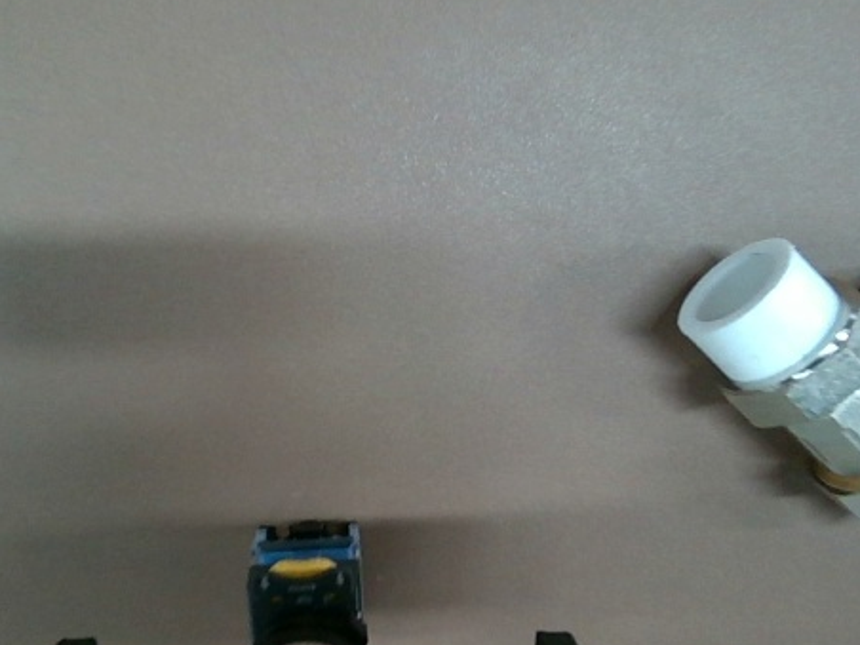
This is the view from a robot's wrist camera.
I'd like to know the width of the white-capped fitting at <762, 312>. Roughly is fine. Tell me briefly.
3 centimeters, roughly.
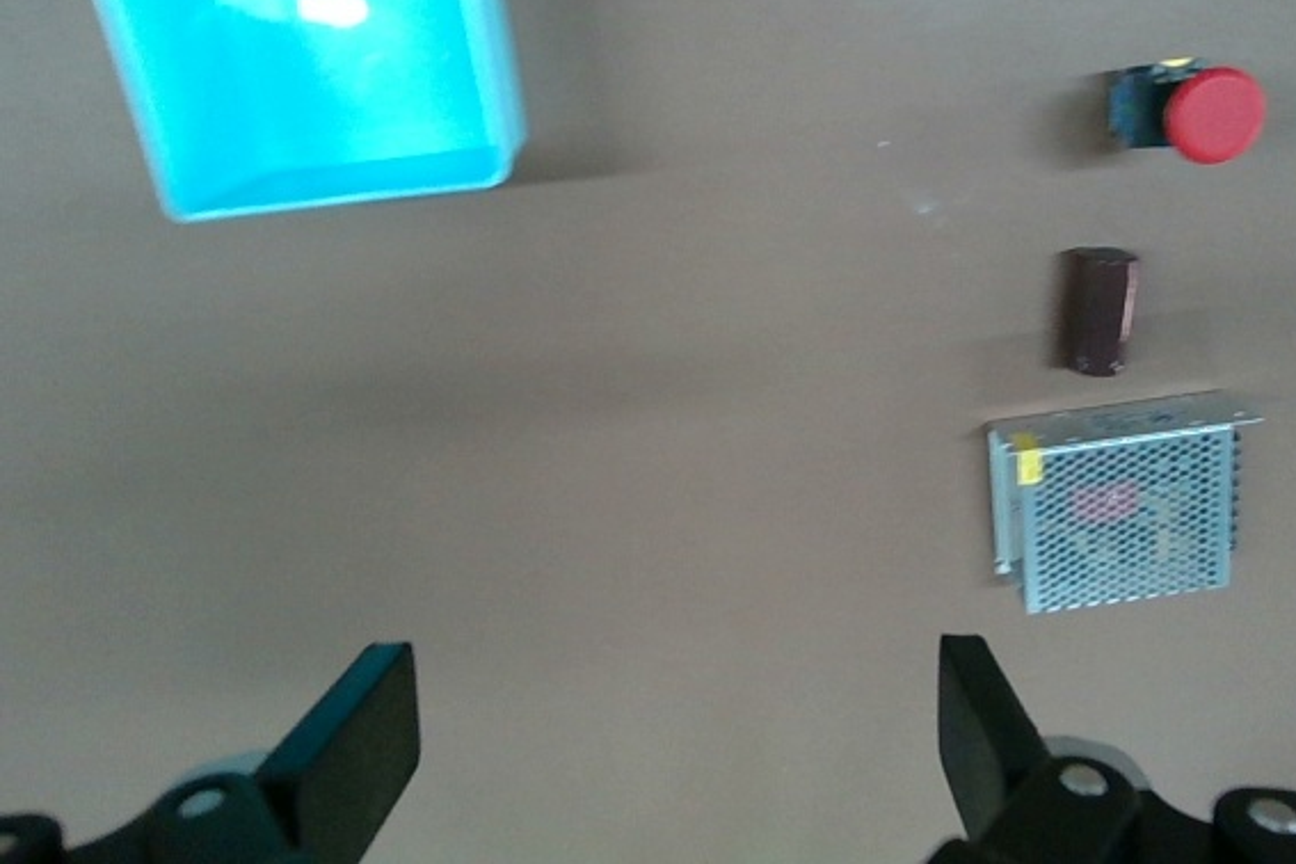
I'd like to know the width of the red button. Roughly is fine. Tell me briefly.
4 centimeters, roughly.
